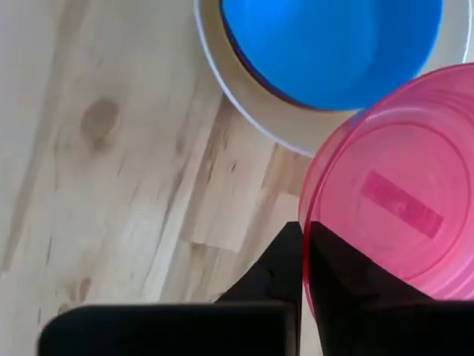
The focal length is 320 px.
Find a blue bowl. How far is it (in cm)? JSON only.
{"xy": [333, 50], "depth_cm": 20.9}
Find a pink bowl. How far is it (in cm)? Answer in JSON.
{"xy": [444, 186], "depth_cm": 14.5}
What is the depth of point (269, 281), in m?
0.065
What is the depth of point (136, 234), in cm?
20.6
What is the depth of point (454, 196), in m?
0.146
